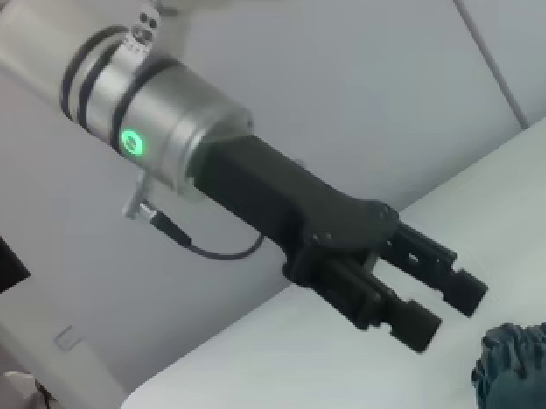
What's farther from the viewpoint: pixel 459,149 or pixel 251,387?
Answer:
Pixel 459,149.
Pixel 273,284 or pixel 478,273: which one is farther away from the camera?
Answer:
Pixel 273,284.
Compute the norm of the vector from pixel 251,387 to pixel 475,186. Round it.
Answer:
Approx. 24 centimeters.
